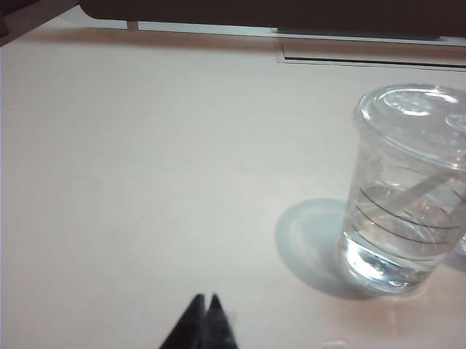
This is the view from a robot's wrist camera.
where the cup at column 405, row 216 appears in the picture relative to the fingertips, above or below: Above
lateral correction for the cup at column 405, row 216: Right by 10.1 cm
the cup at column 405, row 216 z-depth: 18.5 cm
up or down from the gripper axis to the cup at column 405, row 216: Down
